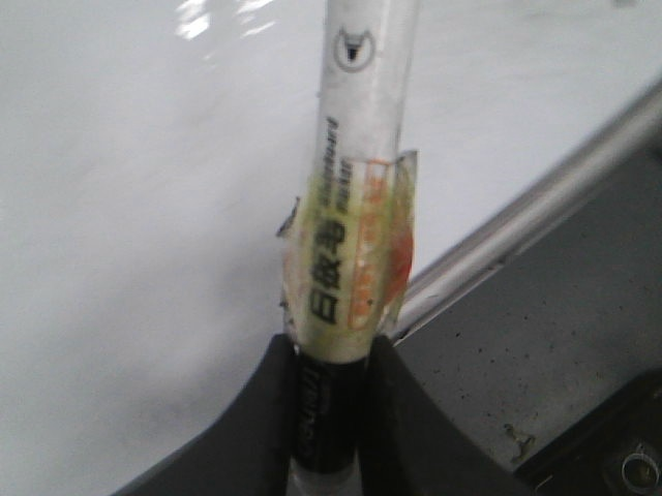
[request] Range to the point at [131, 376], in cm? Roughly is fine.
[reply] 21 cm
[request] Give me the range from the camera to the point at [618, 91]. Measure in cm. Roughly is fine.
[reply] 22 cm
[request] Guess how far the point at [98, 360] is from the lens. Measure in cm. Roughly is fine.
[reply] 20 cm
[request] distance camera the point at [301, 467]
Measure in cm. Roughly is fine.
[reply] 10 cm
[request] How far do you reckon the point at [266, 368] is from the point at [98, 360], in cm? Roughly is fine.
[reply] 13 cm
